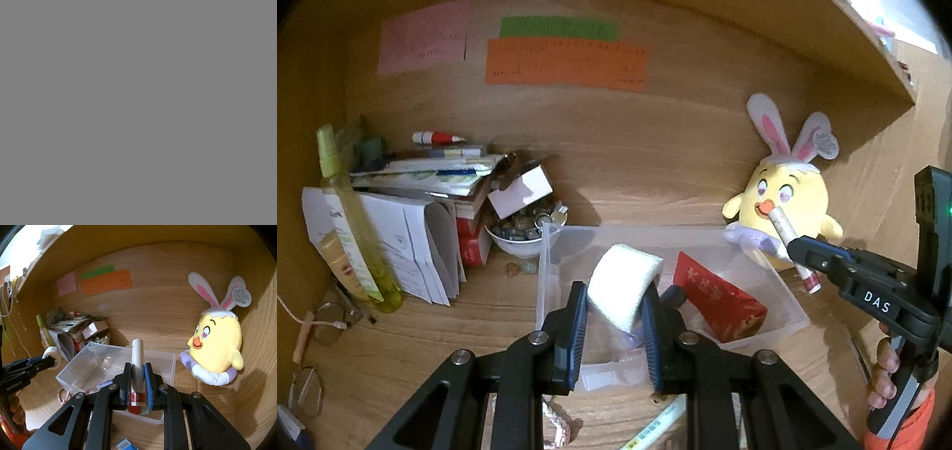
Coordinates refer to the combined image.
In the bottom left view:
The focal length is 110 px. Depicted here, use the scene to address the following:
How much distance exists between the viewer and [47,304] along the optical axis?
0.403 metres

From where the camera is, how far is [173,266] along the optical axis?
0.748ft

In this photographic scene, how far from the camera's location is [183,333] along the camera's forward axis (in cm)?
32.8

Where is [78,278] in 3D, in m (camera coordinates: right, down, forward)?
(-0.234, -0.246, 0.328)

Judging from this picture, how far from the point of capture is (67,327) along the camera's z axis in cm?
31.4

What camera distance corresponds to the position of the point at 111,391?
6.9 cm

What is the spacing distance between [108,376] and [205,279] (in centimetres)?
37.6

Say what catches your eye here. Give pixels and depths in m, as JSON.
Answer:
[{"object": "red label", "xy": [136, 397], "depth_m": 0.096}]

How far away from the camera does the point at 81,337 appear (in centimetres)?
37.5

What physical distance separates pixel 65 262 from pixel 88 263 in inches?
3.96

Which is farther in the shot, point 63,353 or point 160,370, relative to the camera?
point 63,353

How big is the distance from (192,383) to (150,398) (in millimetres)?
229

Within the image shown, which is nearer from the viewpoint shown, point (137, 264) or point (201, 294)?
point (201, 294)

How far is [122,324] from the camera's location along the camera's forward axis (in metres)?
0.386

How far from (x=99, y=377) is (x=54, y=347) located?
0.175 m

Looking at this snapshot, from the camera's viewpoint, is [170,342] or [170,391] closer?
[170,391]

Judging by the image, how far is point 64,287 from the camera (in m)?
0.369

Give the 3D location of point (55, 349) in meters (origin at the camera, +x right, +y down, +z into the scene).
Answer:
(-0.149, 0.018, 0.156)
